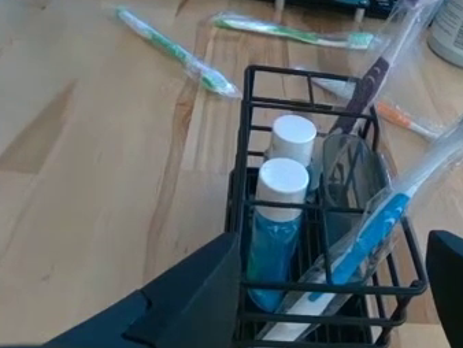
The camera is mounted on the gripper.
Right now, the wrapped blue toothbrush at pixel [455, 144] is 3 in from the gripper tips.
